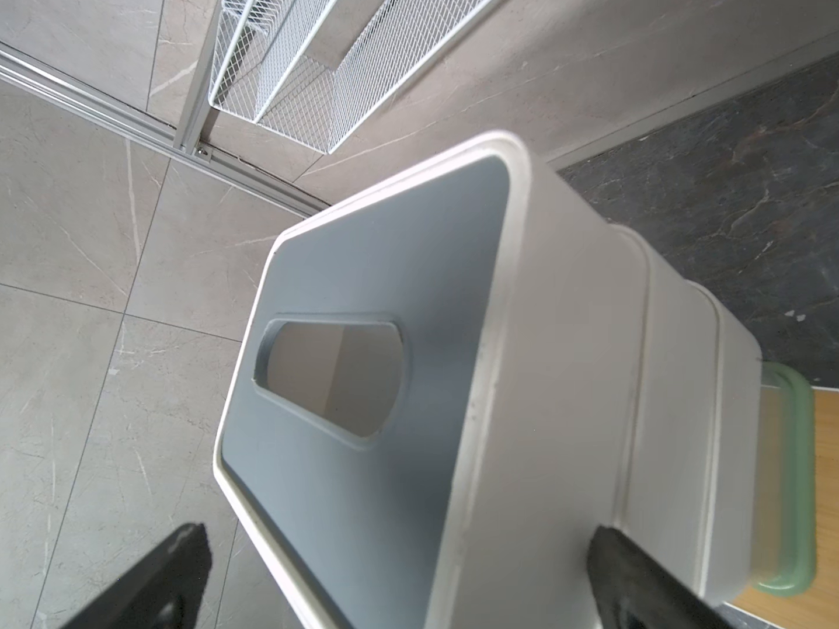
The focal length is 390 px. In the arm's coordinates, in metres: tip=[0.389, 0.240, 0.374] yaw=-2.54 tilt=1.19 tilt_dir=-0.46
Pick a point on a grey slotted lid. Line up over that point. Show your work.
Grey slotted lid: pixel (366, 455)
Going straight down, the gripper lands at: (406, 544)
Gap right in the picture ~ -0.017 m
Gap up in the picture ~ 0.021 m
Picture right, in the arm's axes = (cos(yaw), sin(yaw)) = (cos(-2.54), sin(-2.54)) = (-0.824, -0.566)
Picture up, in the arm's axes = (-sin(yaw), cos(yaw)) = (0.566, -0.824)
Move = gap right * picture right + gap up * picture up = -0.017 * (-0.824, -0.566) + 0.021 * (0.566, -0.824) = (0.026, -0.008) m
Target = tip + move = (0.389, 0.240) + (0.026, -0.008) = (0.415, 0.232) m
Length of the move = sqrt(0.026**2 + (-0.008)**2) = 0.027 m
Lined up before moving (within 0.02 m)? 0.027 >= 0.02, so no
